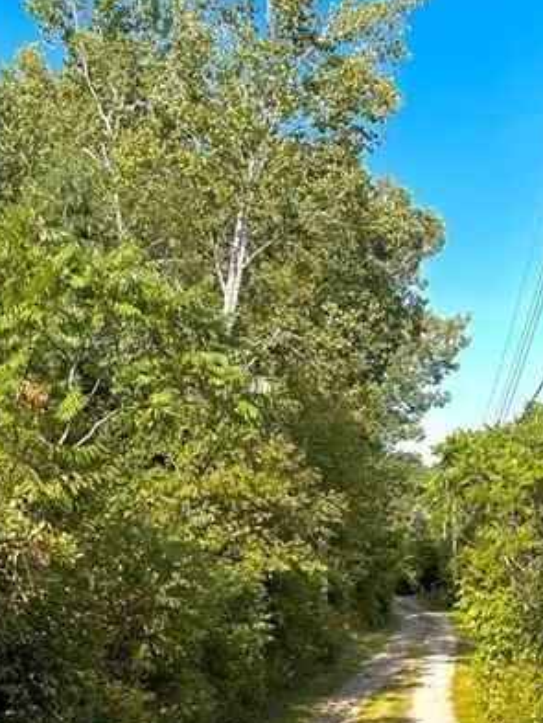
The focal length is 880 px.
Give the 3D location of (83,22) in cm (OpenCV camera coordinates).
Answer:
(-354, -642, 1847)

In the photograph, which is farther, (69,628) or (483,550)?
(483,550)

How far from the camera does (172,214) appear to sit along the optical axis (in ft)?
56.8

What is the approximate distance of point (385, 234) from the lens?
22.4 m

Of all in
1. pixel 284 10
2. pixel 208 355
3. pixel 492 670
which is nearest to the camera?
pixel 208 355

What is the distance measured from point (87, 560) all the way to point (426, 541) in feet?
133

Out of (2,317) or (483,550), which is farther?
(483,550)

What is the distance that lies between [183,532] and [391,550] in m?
21.8

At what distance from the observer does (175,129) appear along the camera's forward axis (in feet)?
56.1

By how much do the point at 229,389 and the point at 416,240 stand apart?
19.7 meters

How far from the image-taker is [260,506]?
539 inches

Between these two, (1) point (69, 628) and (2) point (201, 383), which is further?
(2) point (201, 383)

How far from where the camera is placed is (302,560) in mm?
14335

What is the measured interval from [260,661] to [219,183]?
8.64 meters

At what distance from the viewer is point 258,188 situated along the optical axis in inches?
662

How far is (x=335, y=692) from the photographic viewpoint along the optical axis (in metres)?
16.0

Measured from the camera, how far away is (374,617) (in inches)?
1202

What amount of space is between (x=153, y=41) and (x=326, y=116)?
12.4ft

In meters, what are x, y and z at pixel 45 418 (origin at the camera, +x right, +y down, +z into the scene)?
(-1.90, 0.50, 7.69)

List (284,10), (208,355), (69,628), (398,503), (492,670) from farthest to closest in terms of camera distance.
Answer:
(398,503)
(284,10)
(492,670)
(208,355)
(69,628)

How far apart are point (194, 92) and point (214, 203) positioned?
192 cm

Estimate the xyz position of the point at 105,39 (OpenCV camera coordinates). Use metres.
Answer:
(-3.10, -6.06, 18.26)

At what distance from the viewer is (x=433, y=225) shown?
28.3m
